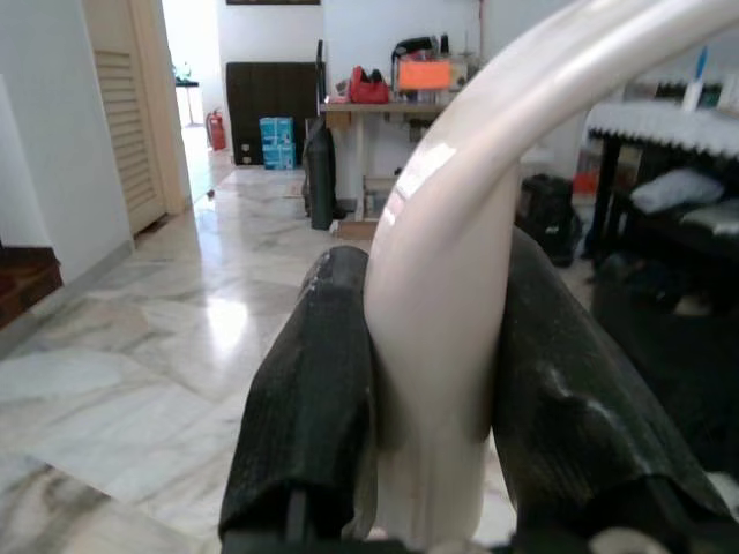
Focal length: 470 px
Point (x=389, y=383) closer than point (x=173, y=514)? Yes or no?

Yes.

Please tell me the depth of point (x=494, y=406) as seen from the camera.

70 millimetres.

Tell me the distance between the camera and point (x=486, y=286).

61 millimetres.

How far is point (x=389, y=383) located from point (x=486, y=286)?

20 millimetres.

What's the depth of point (x=432, y=391) in this frame?

68 millimetres.

Looking at this photo, what's the depth of point (x=565, y=296)?

69 millimetres.

